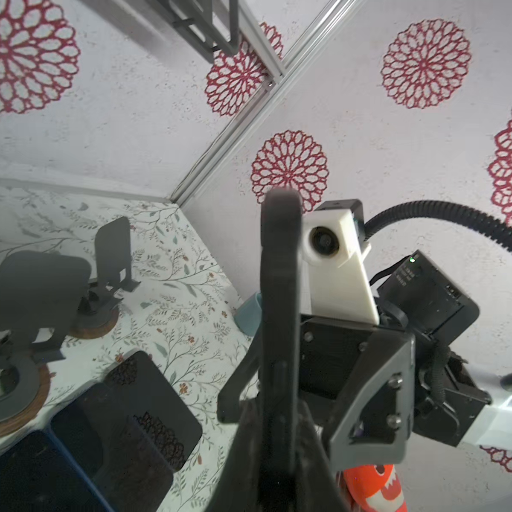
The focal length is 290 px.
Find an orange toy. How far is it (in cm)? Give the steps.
Position in the image: (374, 484)
Opposite edges: (349, 490), (401, 488)
Span in pixels = sqrt((401 - 349)^2 + (490 - 488)^2) = 52 px
Physical span ≈ 10.7 cm
Distance from the camera = focal length * physical span / span in pixels = 290 * 10.7 / 52 = 59.7 cm
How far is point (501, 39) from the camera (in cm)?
56.0
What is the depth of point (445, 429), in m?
0.26
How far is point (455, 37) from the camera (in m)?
0.58
